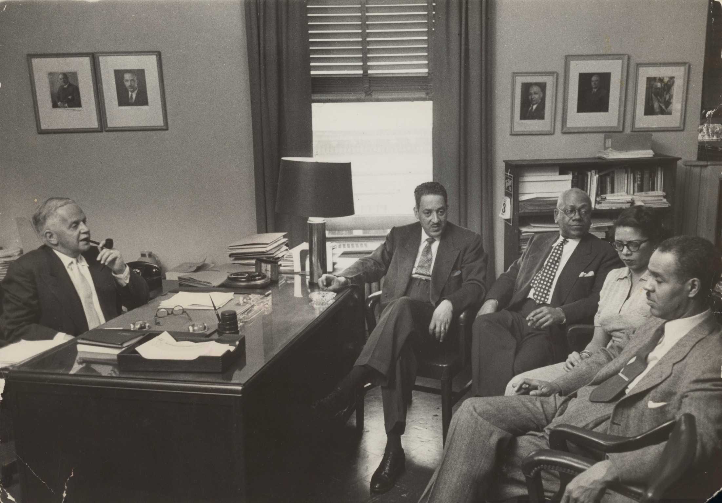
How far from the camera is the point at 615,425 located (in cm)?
188

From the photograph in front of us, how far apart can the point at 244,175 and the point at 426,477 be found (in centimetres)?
262

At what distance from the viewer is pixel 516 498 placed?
81.7 inches

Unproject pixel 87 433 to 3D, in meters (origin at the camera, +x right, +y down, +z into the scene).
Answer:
(-0.91, 0.60, 2.00)

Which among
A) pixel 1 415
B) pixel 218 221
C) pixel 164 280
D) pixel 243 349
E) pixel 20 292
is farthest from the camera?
pixel 218 221

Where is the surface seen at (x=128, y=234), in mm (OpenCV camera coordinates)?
(-1742, -129, 4523)

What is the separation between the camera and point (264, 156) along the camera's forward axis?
4.29 m

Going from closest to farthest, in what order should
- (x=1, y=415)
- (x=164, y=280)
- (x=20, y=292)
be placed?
1. (x=20, y=292)
2. (x=1, y=415)
3. (x=164, y=280)

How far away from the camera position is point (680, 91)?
4348 millimetres

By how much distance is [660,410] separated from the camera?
1752 mm

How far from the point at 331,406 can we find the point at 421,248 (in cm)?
109

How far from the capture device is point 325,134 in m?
4.55

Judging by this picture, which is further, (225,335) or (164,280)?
(164,280)

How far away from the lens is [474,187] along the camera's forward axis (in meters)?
4.32

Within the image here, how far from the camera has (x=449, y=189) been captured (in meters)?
4.33

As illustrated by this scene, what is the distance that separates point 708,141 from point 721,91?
0.40 metres

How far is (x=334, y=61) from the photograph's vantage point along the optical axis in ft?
14.4

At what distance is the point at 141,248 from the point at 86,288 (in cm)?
172

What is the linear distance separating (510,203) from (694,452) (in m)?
2.82

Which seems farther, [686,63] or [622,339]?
[686,63]

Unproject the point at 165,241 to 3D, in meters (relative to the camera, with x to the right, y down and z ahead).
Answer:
(-1.47, -0.08, 4.54)

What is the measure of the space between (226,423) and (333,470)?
107 centimetres

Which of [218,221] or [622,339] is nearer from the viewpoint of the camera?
[622,339]
